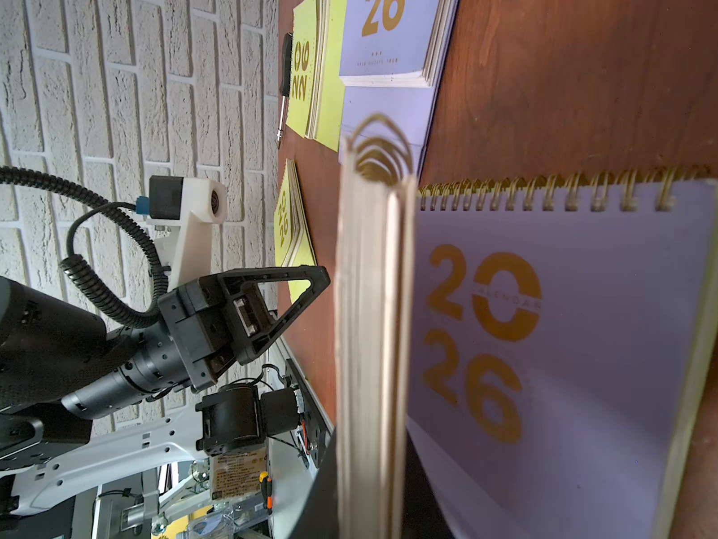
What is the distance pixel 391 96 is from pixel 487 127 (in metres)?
0.104

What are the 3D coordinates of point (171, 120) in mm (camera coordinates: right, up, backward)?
(-374, 278, -618)

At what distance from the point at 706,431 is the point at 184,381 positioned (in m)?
0.289

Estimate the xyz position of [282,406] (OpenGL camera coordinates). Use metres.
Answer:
(-0.119, -0.200, -0.483)

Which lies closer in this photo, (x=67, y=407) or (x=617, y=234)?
(x=617, y=234)

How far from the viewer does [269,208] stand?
0.734 meters

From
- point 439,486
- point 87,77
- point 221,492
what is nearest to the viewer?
point 439,486

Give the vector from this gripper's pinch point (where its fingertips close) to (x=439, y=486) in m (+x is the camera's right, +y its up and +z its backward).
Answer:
(0.039, -0.061, -0.068)

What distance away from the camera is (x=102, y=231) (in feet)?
1.964

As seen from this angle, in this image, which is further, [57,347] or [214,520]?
[214,520]

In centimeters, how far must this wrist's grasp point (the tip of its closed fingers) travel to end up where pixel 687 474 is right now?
10.6

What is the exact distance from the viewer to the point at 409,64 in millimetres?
197

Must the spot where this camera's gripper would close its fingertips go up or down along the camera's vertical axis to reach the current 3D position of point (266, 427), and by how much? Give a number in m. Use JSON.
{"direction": "down", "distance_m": 0.174}

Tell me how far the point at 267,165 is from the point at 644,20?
0.705m

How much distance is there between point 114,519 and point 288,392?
0.677 metres

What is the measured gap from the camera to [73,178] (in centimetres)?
56.8

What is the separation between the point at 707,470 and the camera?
93 millimetres

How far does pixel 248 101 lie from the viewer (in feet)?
2.203

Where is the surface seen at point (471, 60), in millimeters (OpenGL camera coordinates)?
(64, 111, -167)

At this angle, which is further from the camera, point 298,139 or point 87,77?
point 87,77

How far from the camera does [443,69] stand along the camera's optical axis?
0.189m

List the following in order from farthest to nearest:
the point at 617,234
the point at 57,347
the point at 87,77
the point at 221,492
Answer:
1. the point at 221,492
2. the point at 87,77
3. the point at 57,347
4. the point at 617,234

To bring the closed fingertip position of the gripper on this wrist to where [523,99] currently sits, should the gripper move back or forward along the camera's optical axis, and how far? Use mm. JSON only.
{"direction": "forward", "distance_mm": 45}

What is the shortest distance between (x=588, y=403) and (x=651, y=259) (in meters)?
0.048

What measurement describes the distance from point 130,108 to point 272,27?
12.99 inches

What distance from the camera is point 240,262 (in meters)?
0.731

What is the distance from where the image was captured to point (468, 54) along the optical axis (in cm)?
16.9
